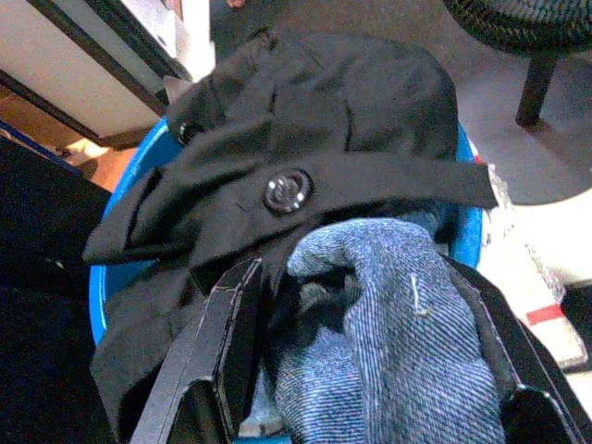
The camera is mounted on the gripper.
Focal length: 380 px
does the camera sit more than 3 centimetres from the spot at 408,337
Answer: Yes.
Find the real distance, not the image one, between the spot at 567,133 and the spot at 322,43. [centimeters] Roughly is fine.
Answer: Around 61 centimetres.
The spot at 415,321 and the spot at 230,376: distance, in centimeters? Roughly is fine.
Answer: Around 4 centimetres.
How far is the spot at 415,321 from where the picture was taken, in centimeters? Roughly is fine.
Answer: Around 8 centimetres.
